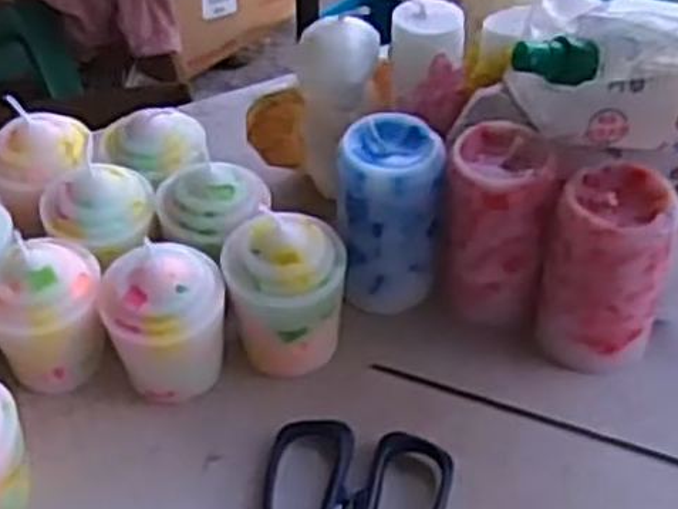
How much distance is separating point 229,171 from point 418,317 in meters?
0.125

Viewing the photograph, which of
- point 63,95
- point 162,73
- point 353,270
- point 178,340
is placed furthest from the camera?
point 162,73

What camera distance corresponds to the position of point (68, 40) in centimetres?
134.4

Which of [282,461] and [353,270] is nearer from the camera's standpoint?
[282,461]

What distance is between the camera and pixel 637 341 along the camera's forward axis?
0.503 m

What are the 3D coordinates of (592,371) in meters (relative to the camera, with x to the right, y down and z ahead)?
(0.121, 0.056, 0.496)

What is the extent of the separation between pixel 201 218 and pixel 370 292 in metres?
0.095

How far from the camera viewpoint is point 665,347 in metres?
0.505

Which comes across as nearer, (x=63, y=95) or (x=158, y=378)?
(x=158, y=378)

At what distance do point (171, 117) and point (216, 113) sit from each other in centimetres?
11.8

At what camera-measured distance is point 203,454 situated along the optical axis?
1.511 feet

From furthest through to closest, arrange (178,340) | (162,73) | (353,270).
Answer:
(162,73), (353,270), (178,340)

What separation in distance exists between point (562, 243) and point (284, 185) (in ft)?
0.621

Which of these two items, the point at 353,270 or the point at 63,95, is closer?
the point at 353,270

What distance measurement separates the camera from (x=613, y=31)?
480mm

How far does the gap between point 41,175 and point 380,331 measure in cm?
19.3

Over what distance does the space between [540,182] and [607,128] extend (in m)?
0.037

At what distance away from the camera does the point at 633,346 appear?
504 mm

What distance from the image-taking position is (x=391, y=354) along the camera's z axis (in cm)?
50.6

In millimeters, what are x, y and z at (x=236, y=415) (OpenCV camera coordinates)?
(-49, 77, 476)

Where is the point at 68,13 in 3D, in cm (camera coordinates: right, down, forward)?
(-35.4, -31.6, 128.0)

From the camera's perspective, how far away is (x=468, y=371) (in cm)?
50.0

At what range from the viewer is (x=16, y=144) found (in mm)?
517
